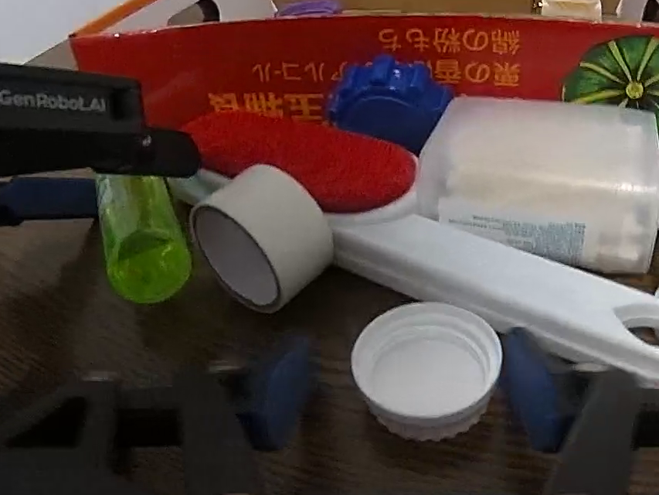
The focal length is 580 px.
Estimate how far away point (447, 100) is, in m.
0.24
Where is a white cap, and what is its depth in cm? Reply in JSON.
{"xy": [427, 370], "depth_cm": 13.9}
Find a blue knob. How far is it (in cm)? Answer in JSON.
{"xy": [388, 104], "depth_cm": 23.0}
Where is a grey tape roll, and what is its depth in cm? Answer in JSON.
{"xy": [261, 239], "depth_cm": 16.8}
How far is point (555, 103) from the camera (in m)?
0.22
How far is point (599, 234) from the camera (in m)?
0.18
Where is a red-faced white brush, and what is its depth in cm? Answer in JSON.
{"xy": [331, 162], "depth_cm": 21.6}
